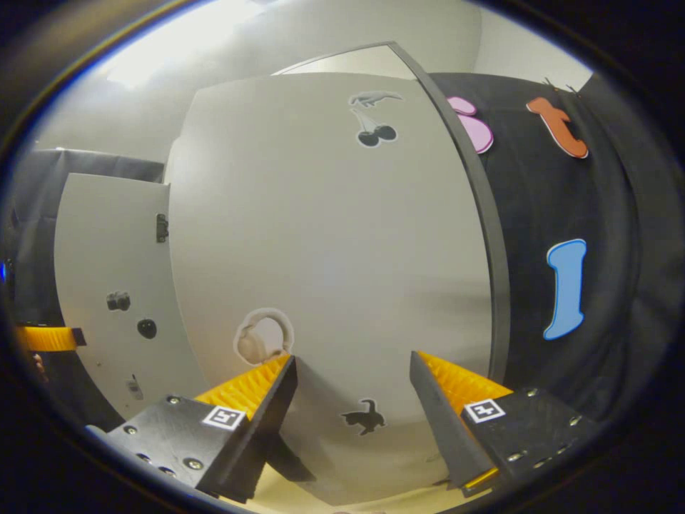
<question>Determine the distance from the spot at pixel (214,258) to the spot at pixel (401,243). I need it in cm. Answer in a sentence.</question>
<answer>A string stretched from the spot at pixel (214,258) to the spot at pixel (401,243) would measure 12.5 cm.</answer>
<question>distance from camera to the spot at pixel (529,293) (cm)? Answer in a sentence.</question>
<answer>The z-distance from the camera to the spot at pixel (529,293) is 42.0 cm.</answer>
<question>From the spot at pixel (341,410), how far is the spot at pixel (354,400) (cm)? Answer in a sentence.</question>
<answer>A string stretched from the spot at pixel (341,410) to the spot at pixel (354,400) would measure 1.5 cm.</answer>
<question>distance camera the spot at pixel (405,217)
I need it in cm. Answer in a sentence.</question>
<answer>The range from the camera to the spot at pixel (405,217) is 14.6 cm.</answer>
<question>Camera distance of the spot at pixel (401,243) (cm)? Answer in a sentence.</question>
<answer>The camera's distance to the spot at pixel (401,243) comes out to 14.4 cm.</answer>
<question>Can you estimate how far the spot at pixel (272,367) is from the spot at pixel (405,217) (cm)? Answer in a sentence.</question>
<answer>The distance from the spot at pixel (405,217) to the spot at pixel (272,367) is 13.7 cm.</answer>
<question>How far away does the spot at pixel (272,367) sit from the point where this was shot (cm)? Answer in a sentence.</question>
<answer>The camera sees the spot at pixel (272,367) at a depth of 11.9 cm.</answer>
